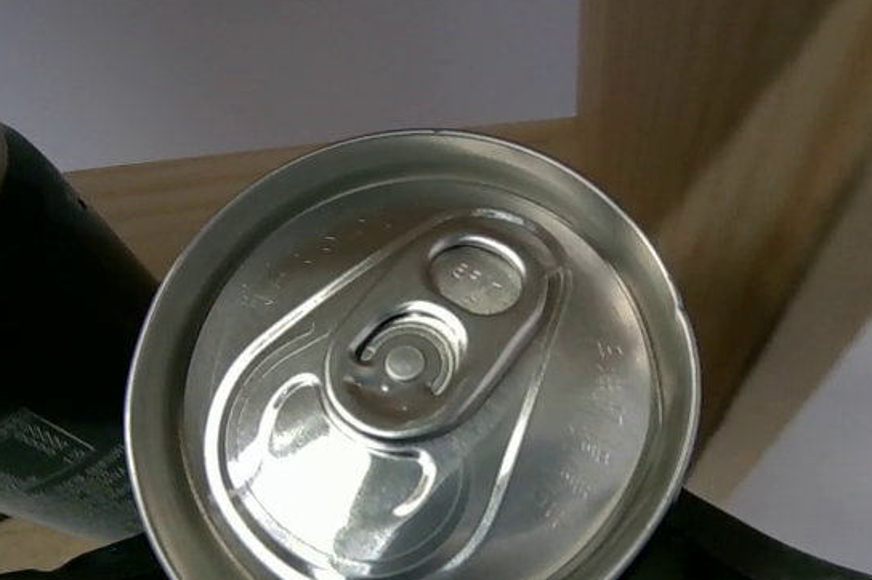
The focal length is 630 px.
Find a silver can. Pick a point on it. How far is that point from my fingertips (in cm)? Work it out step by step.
Where the fingertips would meet: at (473, 448), depth ≈ 14.9 cm
Silver can: at (412, 401), depth ≈ 8.7 cm
Forward = object depth - fingertip depth = 8.7 - 14.9 = -6.2 cm
Right of the fingertips ≈ -0.6 cm
Down from the fingertips ≈ -1.4 cm
Distance = √(forward² + right² + down²) = √((-6.2)² + (-0.6)² + (-1.4)²) = 6.4 cm
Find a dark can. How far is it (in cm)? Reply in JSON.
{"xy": [60, 294], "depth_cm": 10.1}
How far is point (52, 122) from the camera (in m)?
0.417
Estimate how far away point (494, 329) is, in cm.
9.1
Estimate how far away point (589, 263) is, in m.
0.098
